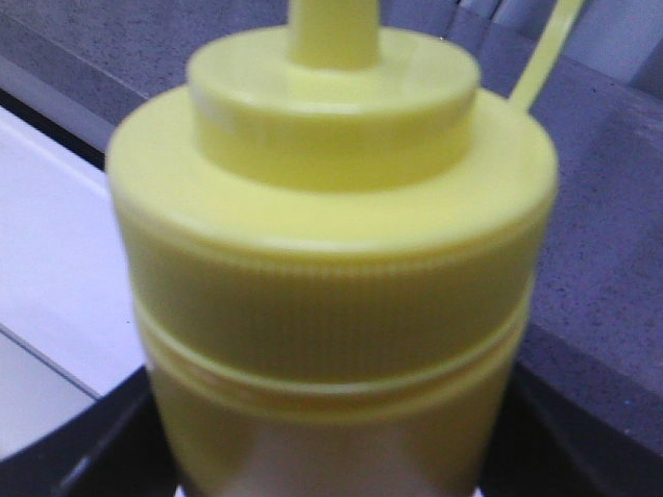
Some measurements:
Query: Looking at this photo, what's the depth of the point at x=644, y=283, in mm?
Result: 368 mm
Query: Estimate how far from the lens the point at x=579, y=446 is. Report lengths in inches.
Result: 2.8 in
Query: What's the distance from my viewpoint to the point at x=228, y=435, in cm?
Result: 6.9 cm
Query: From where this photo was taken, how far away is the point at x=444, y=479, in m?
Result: 0.065 m
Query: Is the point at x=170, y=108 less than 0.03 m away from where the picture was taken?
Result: no
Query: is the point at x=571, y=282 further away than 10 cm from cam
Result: yes
